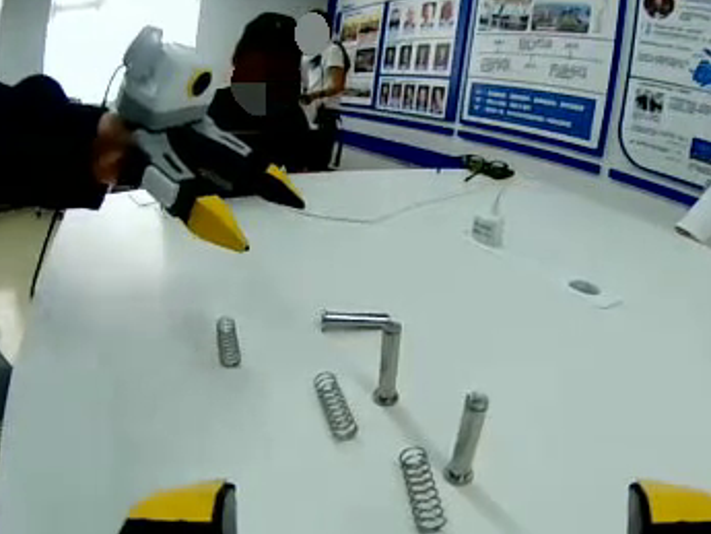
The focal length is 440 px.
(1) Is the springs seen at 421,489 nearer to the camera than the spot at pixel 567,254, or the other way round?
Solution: springs seen at 421,489
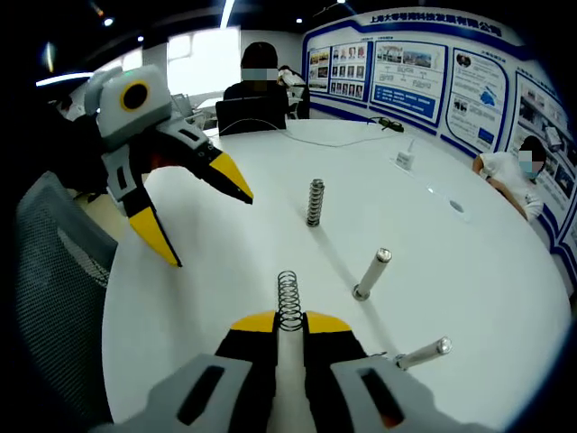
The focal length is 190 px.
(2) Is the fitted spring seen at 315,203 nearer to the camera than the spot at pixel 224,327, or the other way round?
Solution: spot at pixel 224,327
